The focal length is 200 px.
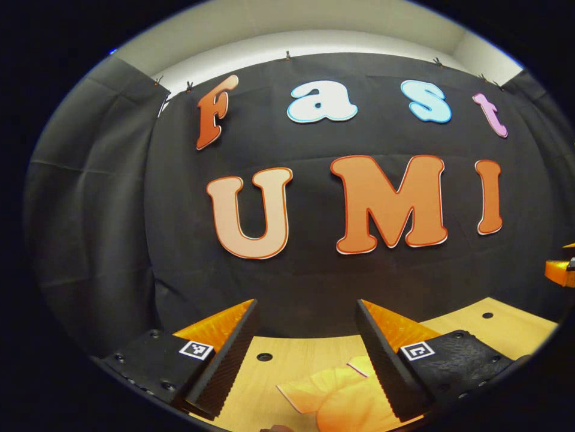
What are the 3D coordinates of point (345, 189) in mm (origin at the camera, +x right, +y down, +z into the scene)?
(170, -90, 539)

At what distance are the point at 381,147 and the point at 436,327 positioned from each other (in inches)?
30.19

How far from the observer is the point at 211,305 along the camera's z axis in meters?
0.629

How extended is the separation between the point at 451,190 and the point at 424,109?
349 millimetres

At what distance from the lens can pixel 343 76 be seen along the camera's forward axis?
544 millimetres

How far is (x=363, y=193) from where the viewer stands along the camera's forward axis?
1.711 feet

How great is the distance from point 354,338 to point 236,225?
645 mm

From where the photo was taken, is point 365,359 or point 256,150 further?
point 256,150

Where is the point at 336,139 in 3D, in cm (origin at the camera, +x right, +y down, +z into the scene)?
(15.0, -27.9, 55.4)

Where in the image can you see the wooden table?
(296, 369)

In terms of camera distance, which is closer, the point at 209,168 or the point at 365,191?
the point at 365,191

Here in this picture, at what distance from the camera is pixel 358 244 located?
0.535 metres

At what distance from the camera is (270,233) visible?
619 mm

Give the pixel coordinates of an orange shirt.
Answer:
[338, 396]

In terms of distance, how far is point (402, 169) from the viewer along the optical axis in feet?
1.603

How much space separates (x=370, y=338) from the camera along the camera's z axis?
0.091 metres

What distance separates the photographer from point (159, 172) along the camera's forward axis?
674 millimetres

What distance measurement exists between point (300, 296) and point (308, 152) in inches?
21.30

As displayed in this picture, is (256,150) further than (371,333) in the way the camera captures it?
Yes
